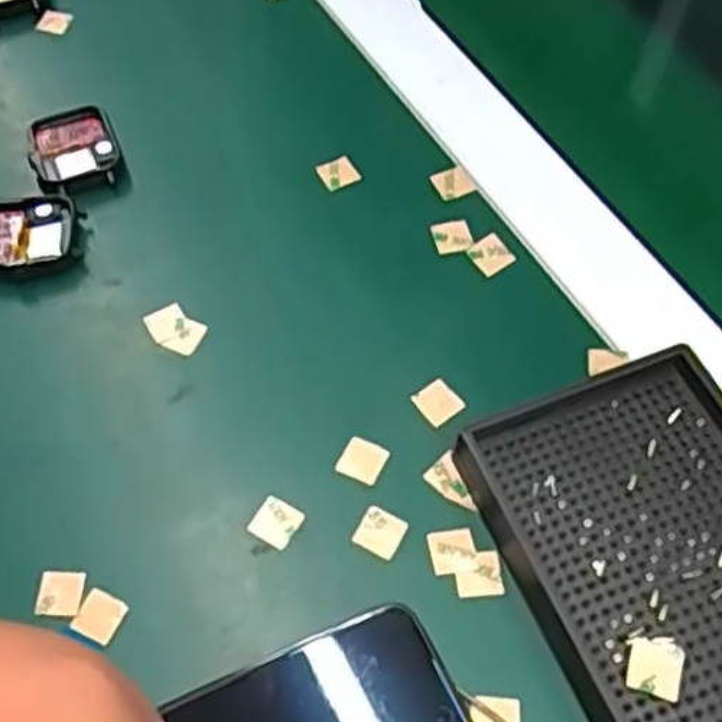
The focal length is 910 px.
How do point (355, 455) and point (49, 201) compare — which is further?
point (49, 201)

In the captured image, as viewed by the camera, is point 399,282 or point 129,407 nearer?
point 129,407

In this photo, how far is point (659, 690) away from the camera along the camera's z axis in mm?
279

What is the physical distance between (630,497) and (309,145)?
0.696ft

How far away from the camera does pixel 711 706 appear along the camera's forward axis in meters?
0.278

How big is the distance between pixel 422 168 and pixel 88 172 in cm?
15.0

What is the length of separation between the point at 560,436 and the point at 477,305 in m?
0.074

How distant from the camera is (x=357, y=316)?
0.371m

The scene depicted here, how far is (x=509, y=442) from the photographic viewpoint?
32.1 centimetres

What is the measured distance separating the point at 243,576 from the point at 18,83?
0.282 metres

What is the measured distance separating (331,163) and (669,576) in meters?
0.223

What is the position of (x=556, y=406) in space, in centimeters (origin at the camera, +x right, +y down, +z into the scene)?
(6.9, 1.6, 32.9)

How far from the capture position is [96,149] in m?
0.406

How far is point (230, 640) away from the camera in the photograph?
0.299m

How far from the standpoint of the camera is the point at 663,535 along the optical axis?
1.003 ft

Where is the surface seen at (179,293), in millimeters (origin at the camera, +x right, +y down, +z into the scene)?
(-75, -28, 372)

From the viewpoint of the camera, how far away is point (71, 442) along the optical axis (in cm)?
33.5

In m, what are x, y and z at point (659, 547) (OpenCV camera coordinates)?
(0.096, 0.061, 0.303)

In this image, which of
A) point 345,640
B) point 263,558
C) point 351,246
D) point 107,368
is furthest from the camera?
point 351,246

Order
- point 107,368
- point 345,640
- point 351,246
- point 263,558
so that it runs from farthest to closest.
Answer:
point 351,246 > point 107,368 > point 263,558 > point 345,640

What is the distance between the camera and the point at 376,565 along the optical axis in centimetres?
31.4

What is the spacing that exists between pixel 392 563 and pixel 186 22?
0.997ft

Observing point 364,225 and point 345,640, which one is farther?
point 364,225
